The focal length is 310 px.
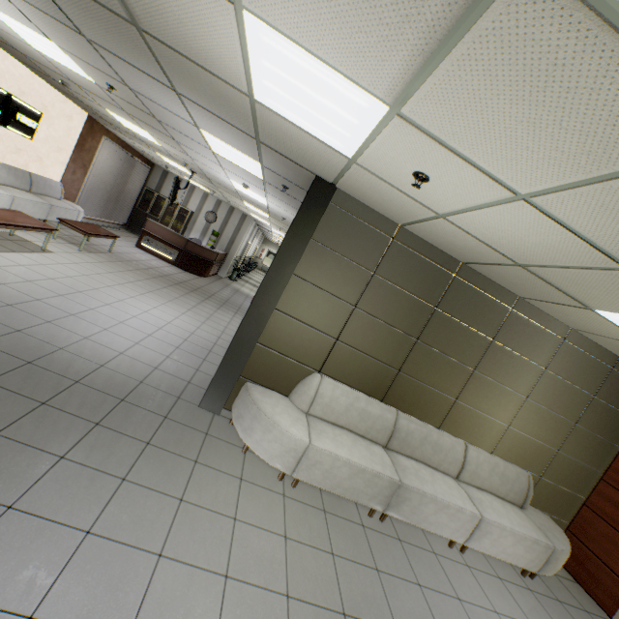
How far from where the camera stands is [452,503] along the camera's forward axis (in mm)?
3748

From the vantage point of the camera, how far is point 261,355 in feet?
13.3

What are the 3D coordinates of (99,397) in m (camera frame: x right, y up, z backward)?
(-2.24, -0.94, -3.30)

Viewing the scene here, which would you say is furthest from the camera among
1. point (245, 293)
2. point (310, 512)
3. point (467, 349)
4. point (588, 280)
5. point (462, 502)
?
point (245, 293)

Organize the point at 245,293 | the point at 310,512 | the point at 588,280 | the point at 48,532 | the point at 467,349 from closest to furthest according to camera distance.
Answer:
the point at 48,532 < the point at 588,280 < the point at 310,512 < the point at 467,349 < the point at 245,293

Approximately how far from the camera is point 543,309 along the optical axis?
14.0ft

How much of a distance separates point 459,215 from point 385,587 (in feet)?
11.4

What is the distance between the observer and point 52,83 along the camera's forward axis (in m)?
7.19

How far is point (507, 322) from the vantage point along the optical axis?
4.36 m

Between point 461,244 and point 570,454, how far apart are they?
4108mm

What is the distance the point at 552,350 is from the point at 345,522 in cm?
377

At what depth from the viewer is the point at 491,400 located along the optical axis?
4551 millimetres

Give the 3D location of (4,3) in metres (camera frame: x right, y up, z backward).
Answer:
(-3.49, 3.50, -3.54)

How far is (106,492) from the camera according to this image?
7.83 ft

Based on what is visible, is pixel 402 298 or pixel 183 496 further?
pixel 402 298

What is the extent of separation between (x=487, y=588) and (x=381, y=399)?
233cm

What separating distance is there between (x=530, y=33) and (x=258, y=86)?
1.90 metres

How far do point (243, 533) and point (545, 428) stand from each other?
4682mm

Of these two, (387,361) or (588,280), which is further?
(387,361)

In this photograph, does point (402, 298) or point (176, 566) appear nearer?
point (176, 566)

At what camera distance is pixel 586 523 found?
4.91 metres

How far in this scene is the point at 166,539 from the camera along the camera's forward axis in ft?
7.50

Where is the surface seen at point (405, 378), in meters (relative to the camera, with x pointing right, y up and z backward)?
(1.35, -0.97, -4.34)
